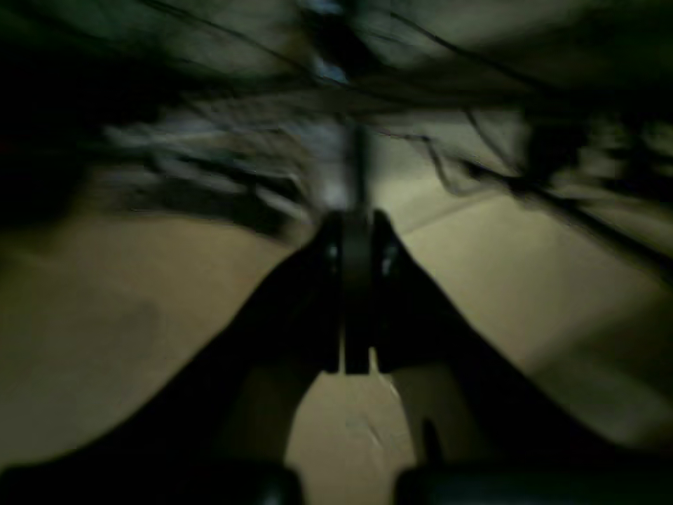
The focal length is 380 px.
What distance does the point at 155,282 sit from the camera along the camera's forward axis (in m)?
0.235

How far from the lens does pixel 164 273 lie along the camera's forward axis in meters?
0.235

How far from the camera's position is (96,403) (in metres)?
0.243

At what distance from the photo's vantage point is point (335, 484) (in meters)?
0.274

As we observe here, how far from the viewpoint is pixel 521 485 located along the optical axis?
0.118ft

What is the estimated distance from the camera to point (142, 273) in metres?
0.233

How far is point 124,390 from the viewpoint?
0.245m

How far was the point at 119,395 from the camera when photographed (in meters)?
0.245

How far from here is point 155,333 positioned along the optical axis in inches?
9.54
